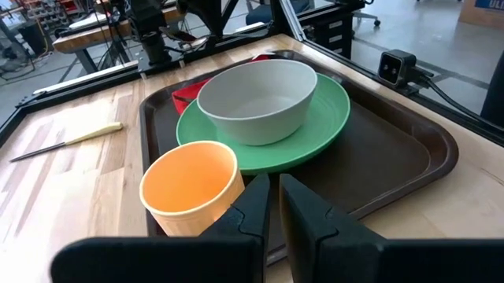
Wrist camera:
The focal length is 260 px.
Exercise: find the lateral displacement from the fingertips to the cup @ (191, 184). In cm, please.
Left: 7.5 centimetres
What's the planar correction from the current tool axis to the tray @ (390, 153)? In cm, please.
Right: 15.9 centimetres; down: 6.3 centimetres
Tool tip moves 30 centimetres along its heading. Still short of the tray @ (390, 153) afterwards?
Nope
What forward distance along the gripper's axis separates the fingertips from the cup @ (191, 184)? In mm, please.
139 millimetres
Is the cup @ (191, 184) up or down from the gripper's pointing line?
Down
